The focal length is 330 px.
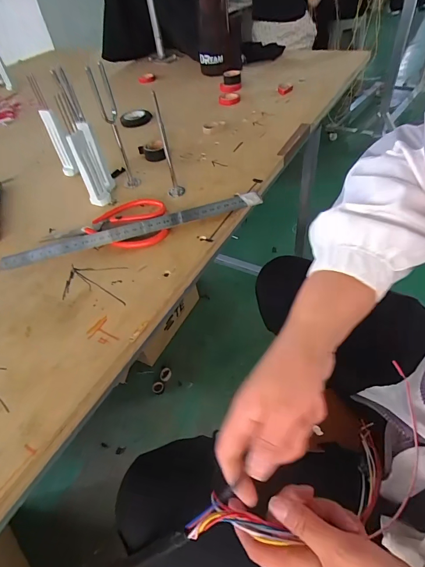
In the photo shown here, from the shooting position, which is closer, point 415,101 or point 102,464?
point 102,464

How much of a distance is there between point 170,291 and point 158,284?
0.018 meters

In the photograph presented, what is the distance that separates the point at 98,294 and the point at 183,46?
86.5cm

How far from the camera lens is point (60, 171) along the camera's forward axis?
1.750 feet

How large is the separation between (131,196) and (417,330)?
18.27 inches

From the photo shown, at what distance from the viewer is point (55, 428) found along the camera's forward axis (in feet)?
0.849

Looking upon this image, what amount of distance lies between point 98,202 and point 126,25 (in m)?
0.759

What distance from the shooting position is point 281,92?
2.156 feet

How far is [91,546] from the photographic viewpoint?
2.590ft

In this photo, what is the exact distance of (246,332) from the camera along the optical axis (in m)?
1.128

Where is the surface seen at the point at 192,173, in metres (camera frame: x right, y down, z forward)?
(-0.031, -0.167, 0.496)

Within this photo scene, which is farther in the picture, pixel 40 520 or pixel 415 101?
pixel 415 101

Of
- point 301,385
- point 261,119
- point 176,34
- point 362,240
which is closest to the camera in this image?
point 301,385

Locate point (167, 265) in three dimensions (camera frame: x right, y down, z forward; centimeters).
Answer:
(-5.1, -2.0, 36.7)

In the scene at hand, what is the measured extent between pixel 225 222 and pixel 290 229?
1081 mm

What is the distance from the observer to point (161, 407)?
3.321 feet

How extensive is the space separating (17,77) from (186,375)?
3.870 feet

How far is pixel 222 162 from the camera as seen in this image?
50.6 centimetres

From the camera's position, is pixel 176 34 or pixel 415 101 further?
pixel 415 101

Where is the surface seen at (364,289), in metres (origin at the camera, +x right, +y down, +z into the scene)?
(0.123, 0.005, 0.264)

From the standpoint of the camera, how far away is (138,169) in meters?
0.525

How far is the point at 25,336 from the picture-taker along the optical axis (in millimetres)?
323

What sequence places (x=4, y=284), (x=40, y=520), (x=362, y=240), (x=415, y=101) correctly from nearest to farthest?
(x=362, y=240) → (x=4, y=284) → (x=40, y=520) → (x=415, y=101)
